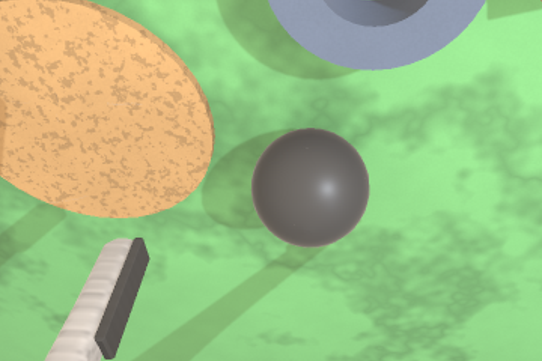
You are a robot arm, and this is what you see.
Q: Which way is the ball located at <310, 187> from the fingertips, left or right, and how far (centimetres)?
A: Left 1.3 centimetres.
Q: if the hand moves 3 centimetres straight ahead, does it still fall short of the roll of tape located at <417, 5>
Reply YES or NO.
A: YES.
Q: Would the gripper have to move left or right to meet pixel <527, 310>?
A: Right.
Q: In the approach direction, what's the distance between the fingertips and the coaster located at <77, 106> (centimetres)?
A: Around 6.5 centimetres.
